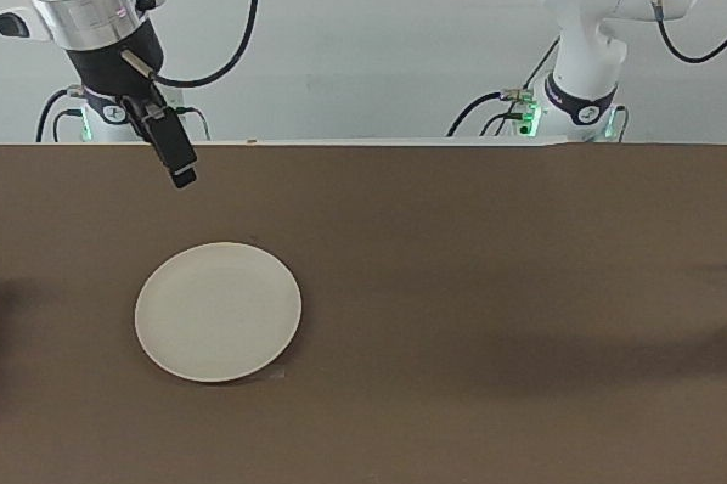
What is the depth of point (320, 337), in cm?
102.9
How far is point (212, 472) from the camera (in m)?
0.91
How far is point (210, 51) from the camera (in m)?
1.83
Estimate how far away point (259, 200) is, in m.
1.18
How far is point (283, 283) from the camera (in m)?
1.06
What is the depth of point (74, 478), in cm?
90.3
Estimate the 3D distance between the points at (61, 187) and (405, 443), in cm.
67.9
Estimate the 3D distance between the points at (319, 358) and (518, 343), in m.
0.28
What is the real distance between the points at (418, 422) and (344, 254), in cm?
28.8
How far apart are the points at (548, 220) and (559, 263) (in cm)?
8.5
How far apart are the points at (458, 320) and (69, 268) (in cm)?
56.8
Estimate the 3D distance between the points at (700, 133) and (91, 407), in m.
1.86
